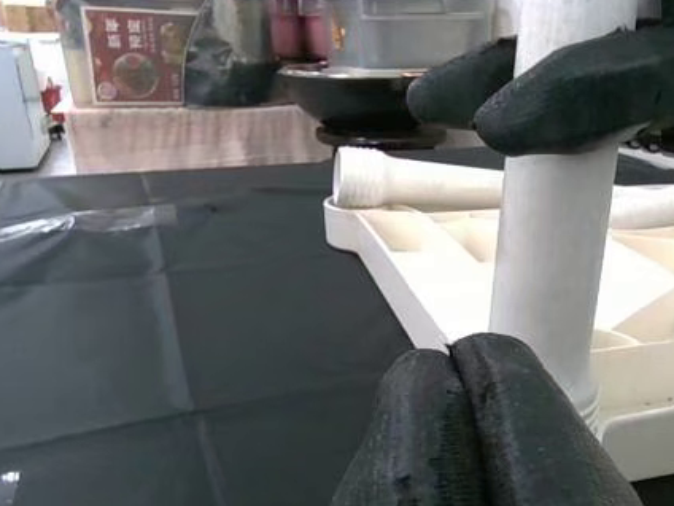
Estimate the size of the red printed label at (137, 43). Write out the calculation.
Actual span ≈ 16.2 cm
Edge pixels: (134, 104), (139, 10)
Span in the image = √((139 − 134)² + (104 − 10)²) = 94 px
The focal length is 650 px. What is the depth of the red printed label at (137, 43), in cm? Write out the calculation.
Depth = focal length × actual span / span in the image = 650 × 16.2 / 94 = 112.0 cm
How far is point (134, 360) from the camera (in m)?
0.353
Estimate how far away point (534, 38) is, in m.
0.187
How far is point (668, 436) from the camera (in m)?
0.260
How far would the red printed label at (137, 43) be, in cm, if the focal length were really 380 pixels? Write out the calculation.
Depth = focal length × actual span / span in the image = 380 × 16.2 / 94 = 65.5 cm
